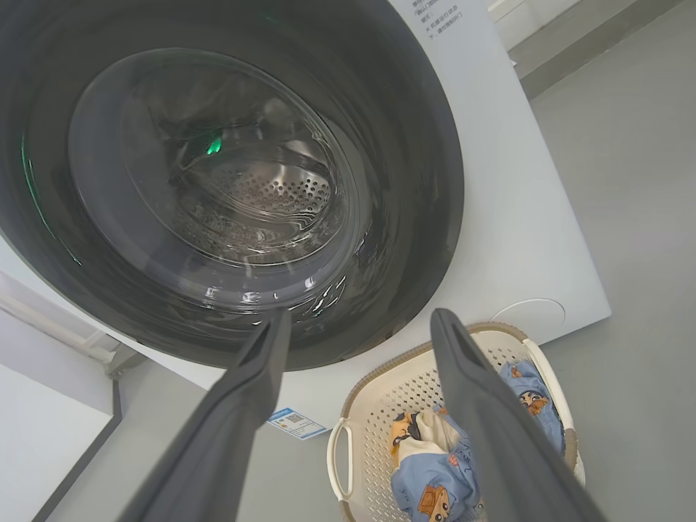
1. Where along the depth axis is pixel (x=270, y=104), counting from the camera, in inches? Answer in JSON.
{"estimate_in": 13.5}
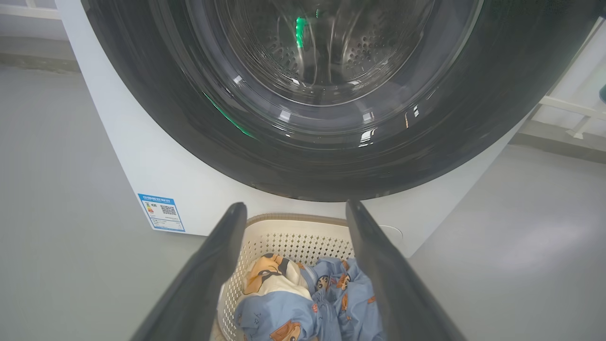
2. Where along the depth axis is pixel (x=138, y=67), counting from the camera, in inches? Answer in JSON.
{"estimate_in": 9.9}
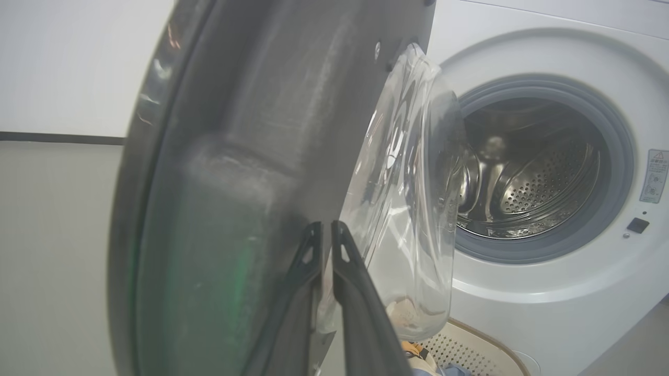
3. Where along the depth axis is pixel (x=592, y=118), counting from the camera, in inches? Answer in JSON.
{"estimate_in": 14.5}
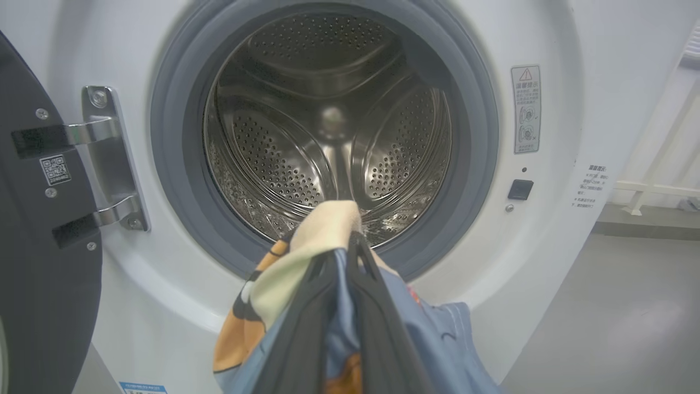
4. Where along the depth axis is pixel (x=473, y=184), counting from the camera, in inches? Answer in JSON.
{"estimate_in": 11.0}
